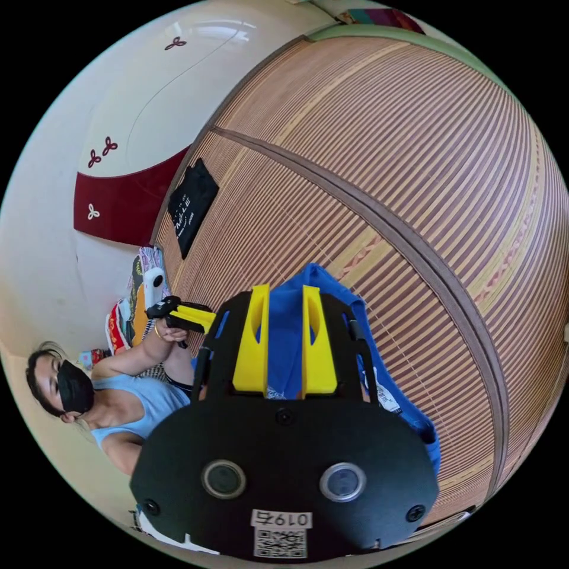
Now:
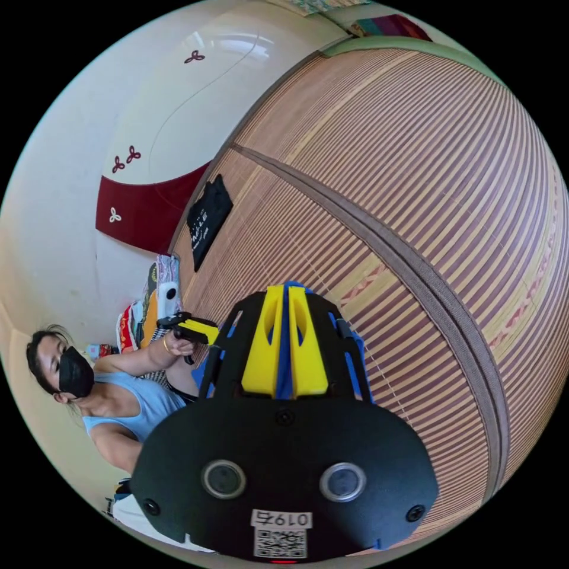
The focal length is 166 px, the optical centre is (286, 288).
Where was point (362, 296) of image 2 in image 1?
[362, 263]
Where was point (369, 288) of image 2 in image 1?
[368, 256]
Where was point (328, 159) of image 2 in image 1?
[320, 140]
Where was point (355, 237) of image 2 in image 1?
[352, 212]
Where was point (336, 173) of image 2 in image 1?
[329, 154]
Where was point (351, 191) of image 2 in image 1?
[345, 171]
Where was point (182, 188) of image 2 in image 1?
[160, 175]
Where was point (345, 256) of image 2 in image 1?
[344, 229]
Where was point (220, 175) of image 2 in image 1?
[200, 159]
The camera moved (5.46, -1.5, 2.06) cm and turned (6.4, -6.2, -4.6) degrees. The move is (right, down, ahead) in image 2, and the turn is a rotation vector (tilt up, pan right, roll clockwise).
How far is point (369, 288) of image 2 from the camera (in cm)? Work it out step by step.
In image 1: (368, 256)
Lens distortion: too large to triangulate
Depth: about 27.1 cm
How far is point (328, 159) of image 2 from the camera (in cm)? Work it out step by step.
In image 1: (320, 140)
Lens distortion: too large to triangulate
Depth: about 36.5 cm
